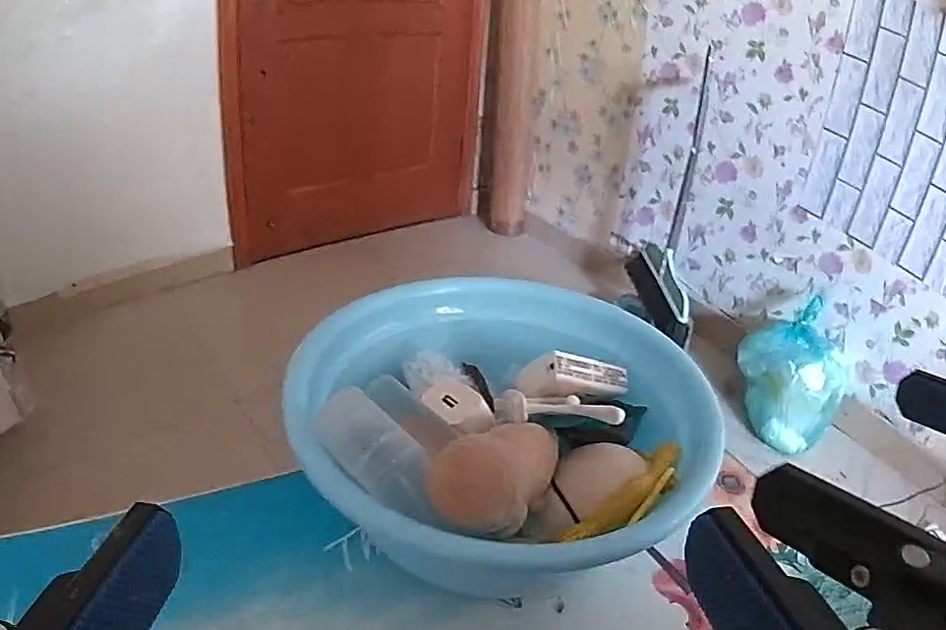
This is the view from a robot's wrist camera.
Operator: Imagine the robot picked up the tan plush toy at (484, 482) and placed it at the light blue plastic basin at (495, 326). Would it have moved the object closer to the camera or farther from the camera?
Robot: farther
Operator: For grasp planning: is the width of the tan plush toy more than 9.3 cm?
Robot: No
Operator: Taking the tan plush toy as the starting point, is the light blue plastic basin at (495, 326) up or down in the frame?
Robot: up
